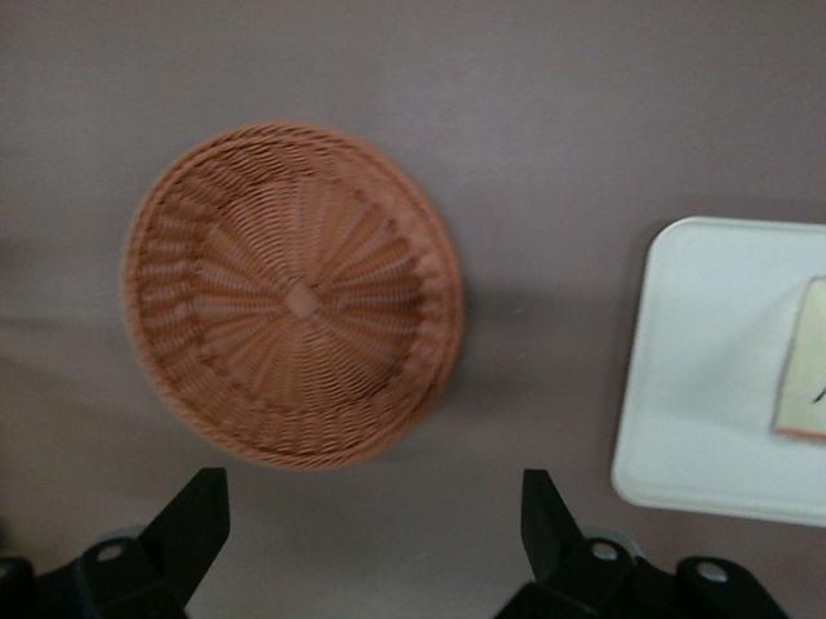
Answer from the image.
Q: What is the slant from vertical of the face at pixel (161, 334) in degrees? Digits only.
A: 35
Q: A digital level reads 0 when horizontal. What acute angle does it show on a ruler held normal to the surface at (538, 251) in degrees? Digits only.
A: 90
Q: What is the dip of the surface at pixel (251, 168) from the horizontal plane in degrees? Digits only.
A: 60
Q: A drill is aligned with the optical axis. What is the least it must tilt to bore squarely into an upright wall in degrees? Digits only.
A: 77
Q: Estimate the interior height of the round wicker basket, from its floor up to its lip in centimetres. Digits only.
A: 4.3
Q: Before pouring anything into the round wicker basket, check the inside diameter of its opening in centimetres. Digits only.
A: 27.4
